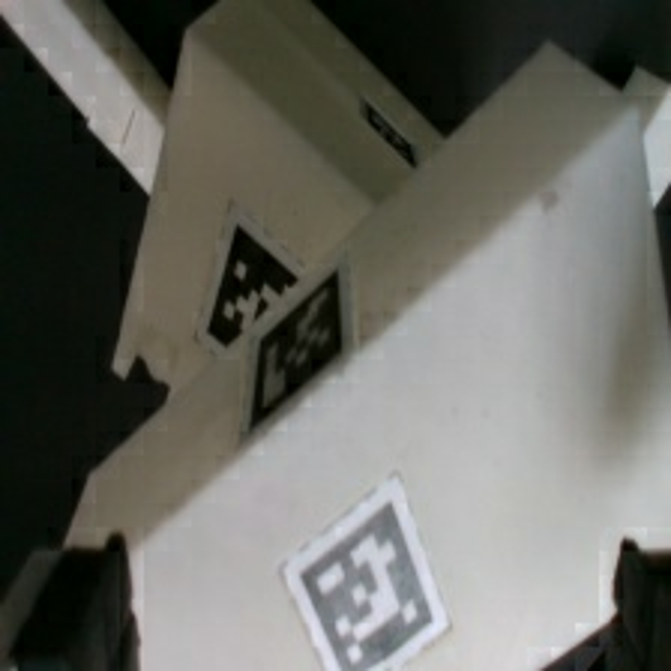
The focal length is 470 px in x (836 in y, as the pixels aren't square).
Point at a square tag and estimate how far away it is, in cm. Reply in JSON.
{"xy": [366, 594], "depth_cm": 9.4}
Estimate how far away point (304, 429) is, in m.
0.084
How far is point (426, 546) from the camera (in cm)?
9.1
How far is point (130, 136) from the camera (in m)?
0.212
